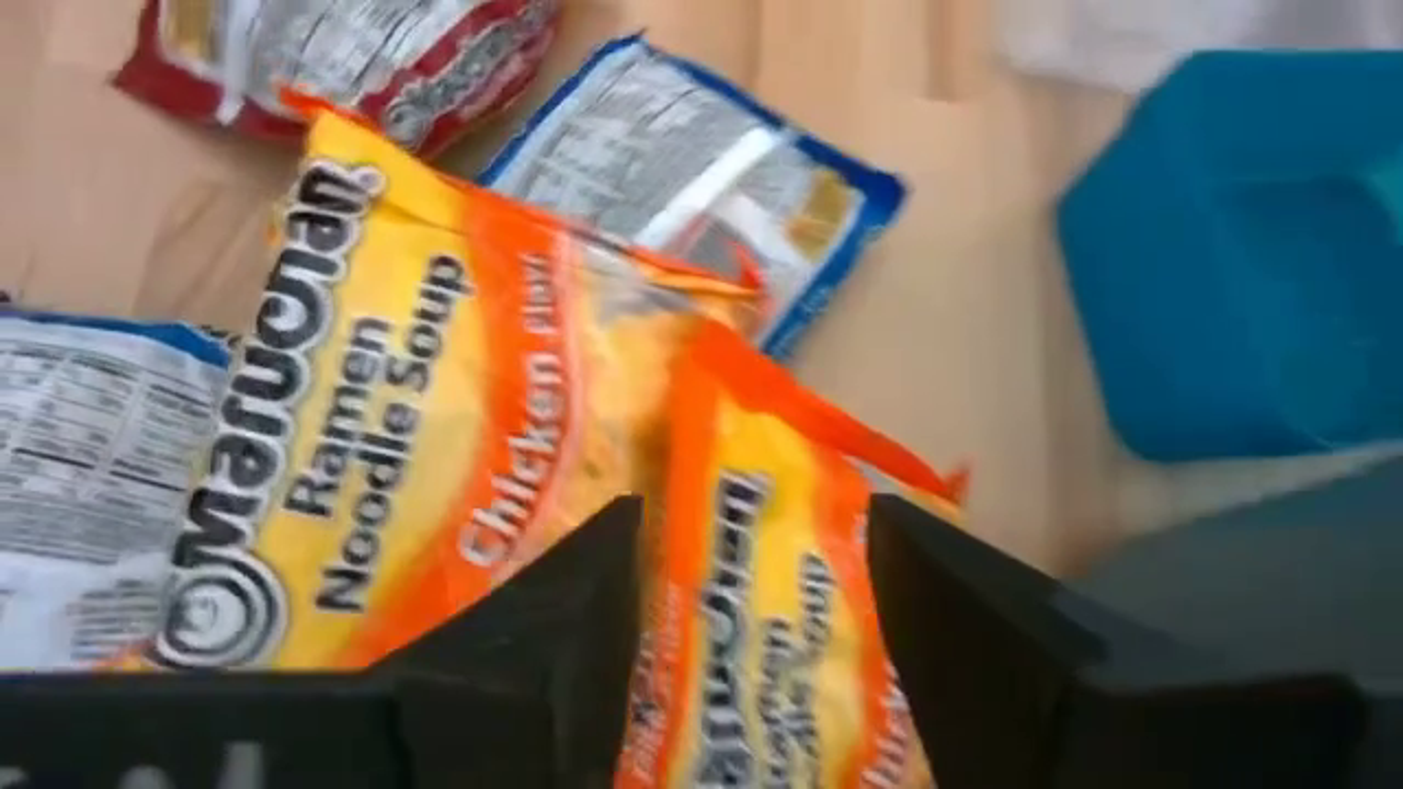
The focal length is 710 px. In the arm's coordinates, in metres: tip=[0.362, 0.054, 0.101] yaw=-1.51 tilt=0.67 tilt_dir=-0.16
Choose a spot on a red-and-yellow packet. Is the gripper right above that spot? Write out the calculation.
Red-and-yellow packet: pixel (768, 702)
Where the gripper would land: (715, 543)
Error right in the image ≈ 0.013 m
Error up in the image ≈ -0.032 m
Image right, in the arm's axes = (cos(yaw), sin(yaw)) = (cos(-1.51), sin(-1.51)) = (0.061, -0.998)
Image up, in the arm's axes = (-sin(yaw), cos(yaw)) = (0.998, 0.061)
Move = error right × image right + error up × image up = 0.013 × (0.061, -0.998) + (-0.032) × (0.998, 0.061) = (-0.031, -0.015) m
Goal = tip + move = (0.362, 0.054) + (-0.031, -0.015) = (0.331, 0.039) m
Distance to move = √((-0.031)² + (-0.015)²) = 0.034 m
Lined up (within 0.02 m)? 0.034 ≥ 0.02, so no
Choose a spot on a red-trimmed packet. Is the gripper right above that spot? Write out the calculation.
Red-trimmed packet: pixel (426, 62)
Where the gripper would land: (715, 543)
Error right in the image ≈ -0.076 m
Error up in the image ≈ 0.131 m
Image right, in the arm's axes = (cos(yaw), sin(yaw)) = (cos(-1.51), sin(-1.51)) = (0.061, -0.998)
Image up, in the arm's axes = (-sin(yaw), cos(yaw)) = (0.998, 0.061)
Move = error right × image right + error up × image up = -0.076 × (0.061, -0.998) + 0.131 × (0.998, 0.061) = (0.126, 0.084) m
Goal = tip + move = (0.362, 0.054) + (0.126, 0.084) = (0.488, 0.138) m
Distance to move = √(0.126² + 0.084²) = 0.151 m
Lined up (within 0.02 m)? 0.151 ≥ 0.02, so no
